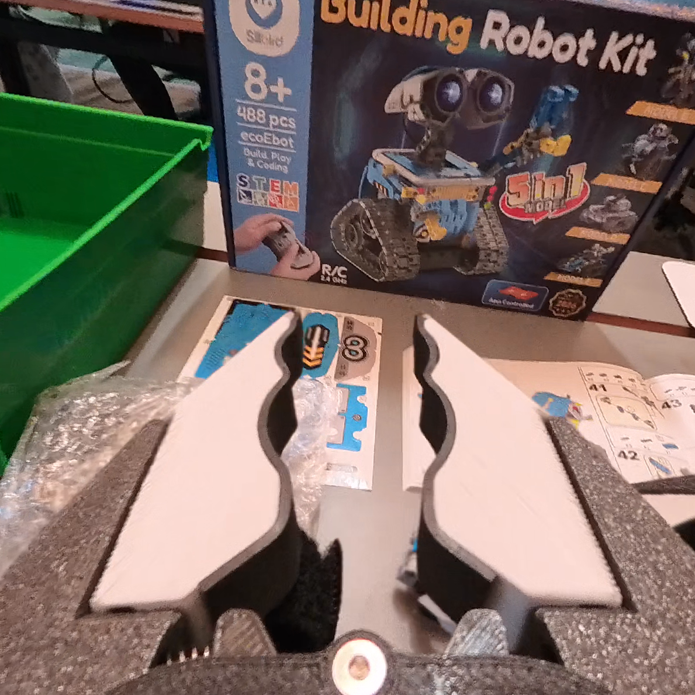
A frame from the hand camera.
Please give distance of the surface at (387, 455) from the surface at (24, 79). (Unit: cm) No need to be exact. 234
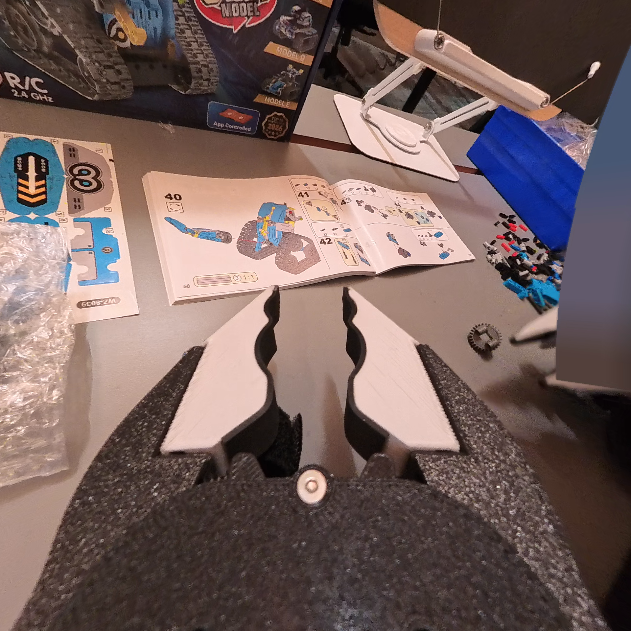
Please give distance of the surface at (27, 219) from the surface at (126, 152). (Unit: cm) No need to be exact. 10
